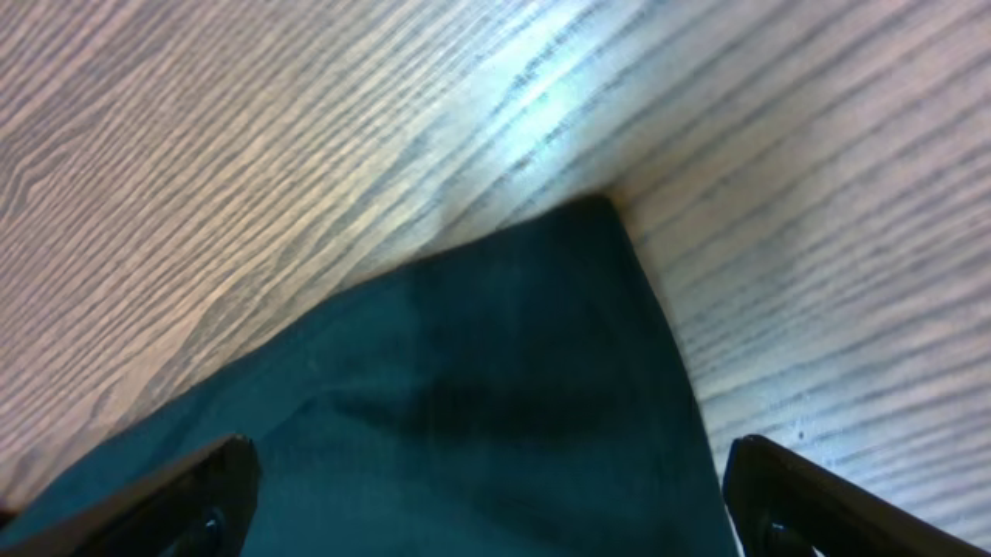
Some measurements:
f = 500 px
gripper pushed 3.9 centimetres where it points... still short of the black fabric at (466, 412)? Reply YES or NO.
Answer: YES
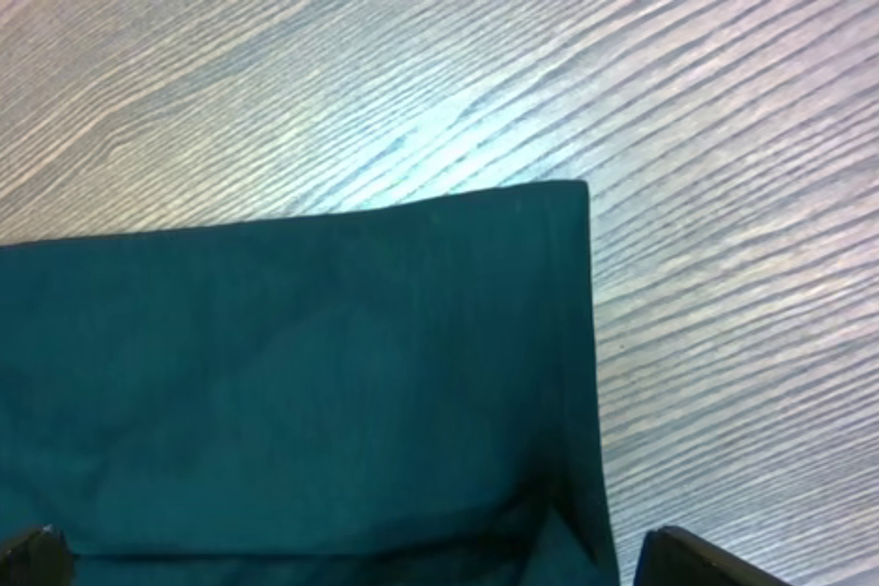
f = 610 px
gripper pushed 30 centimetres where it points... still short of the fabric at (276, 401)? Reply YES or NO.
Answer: NO
